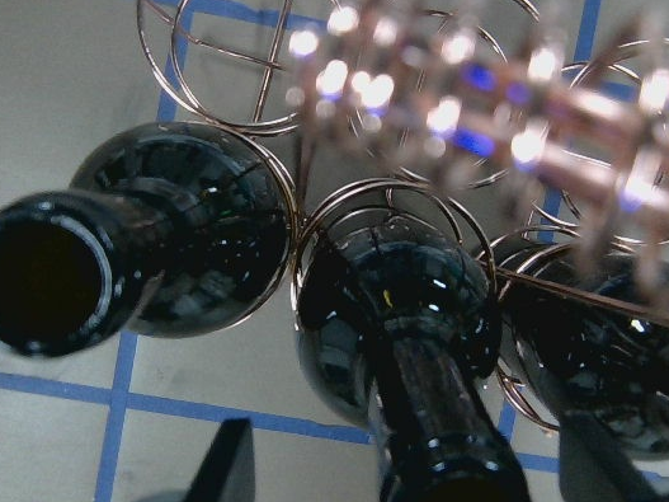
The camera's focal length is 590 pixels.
The wine at pixel column 389, row 320 is located 0.032 m from the end effector's fingertips.
